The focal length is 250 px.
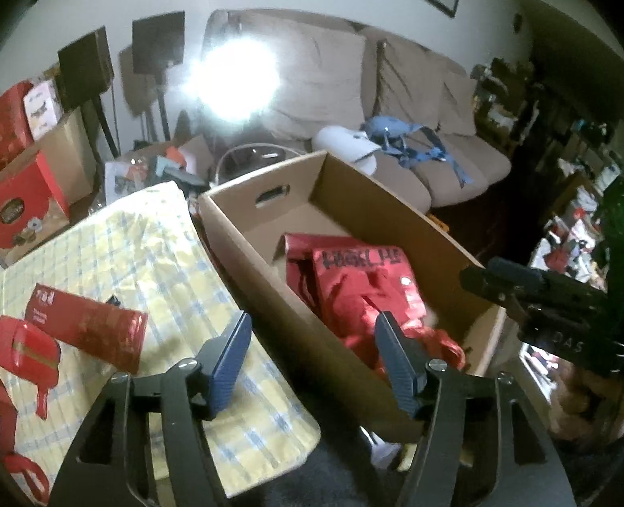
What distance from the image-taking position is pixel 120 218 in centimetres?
28.3

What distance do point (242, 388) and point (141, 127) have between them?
111.5 cm

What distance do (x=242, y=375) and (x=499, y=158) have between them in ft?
6.302

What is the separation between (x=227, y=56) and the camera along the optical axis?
0.613 m

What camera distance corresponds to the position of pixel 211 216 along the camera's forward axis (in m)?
0.287

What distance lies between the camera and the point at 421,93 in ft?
3.394

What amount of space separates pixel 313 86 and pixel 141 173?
645 millimetres

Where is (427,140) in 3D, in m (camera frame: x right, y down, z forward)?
(0.531, -0.515, 0.964)

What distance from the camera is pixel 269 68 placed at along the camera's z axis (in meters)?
0.646

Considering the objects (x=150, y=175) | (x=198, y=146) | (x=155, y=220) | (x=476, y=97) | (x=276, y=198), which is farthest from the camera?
(x=476, y=97)

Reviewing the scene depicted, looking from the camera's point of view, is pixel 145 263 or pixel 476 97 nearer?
pixel 145 263

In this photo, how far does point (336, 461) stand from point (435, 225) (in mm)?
335

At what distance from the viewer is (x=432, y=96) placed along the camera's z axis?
3.536 feet

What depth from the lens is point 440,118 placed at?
3.956 ft

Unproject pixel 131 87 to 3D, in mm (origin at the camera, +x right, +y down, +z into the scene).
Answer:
(-726, -665, 622)

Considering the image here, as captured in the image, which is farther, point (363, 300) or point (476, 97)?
point (476, 97)

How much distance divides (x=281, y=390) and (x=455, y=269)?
28.4 cm

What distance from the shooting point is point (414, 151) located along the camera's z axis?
87.6cm

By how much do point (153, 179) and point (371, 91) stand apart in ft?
3.274

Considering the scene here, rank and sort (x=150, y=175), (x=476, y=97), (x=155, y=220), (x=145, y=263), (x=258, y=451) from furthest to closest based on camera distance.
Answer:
1. (x=476, y=97)
2. (x=150, y=175)
3. (x=155, y=220)
4. (x=145, y=263)
5. (x=258, y=451)

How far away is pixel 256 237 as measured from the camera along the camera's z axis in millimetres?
403

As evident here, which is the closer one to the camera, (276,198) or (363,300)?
(363,300)

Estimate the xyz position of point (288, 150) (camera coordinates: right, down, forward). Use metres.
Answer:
(-0.050, -0.216, 0.485)
